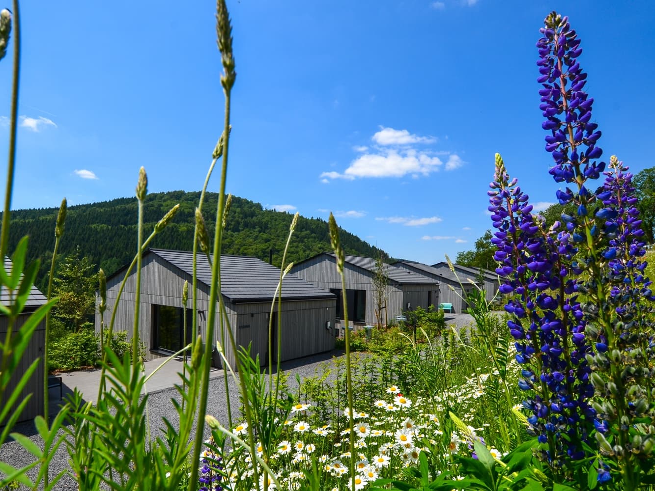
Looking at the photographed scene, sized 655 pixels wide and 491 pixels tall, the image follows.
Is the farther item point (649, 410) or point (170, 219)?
point (649, 410)

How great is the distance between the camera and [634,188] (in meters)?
2.63

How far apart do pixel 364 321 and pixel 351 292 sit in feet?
7.04

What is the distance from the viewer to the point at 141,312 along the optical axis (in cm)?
1810

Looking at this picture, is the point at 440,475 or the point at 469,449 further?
the point at 469,449

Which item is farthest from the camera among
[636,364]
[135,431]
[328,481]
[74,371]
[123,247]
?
[123,247]

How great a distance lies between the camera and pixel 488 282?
1581 inches

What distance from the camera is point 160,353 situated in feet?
55.9

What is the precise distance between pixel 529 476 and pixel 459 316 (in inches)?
1297

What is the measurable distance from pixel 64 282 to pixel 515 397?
32.0m

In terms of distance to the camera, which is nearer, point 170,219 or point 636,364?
point 170,219

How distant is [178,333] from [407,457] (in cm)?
1717

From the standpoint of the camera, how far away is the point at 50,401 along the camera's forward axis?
10939 millimetres

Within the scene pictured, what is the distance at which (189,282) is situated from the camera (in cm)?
1724

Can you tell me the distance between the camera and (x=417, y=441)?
304cm

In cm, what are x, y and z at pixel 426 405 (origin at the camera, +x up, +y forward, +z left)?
(-164, 414, -101)

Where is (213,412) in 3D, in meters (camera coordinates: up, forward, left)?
(-3.99, 9.66, 2.72)

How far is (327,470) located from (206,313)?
15.1 meters

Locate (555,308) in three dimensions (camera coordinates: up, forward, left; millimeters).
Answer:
(-244, 1576, -884)

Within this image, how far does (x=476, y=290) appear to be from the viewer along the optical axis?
3.01 m

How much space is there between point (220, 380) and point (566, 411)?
1316 centimetres

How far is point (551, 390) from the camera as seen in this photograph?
4.95 feet

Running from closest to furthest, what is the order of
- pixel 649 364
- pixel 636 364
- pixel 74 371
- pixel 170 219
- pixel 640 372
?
pixel 170 219 < pixel 640 372 < pixel 636 364 < pixel 649 364 < pixel 74 371
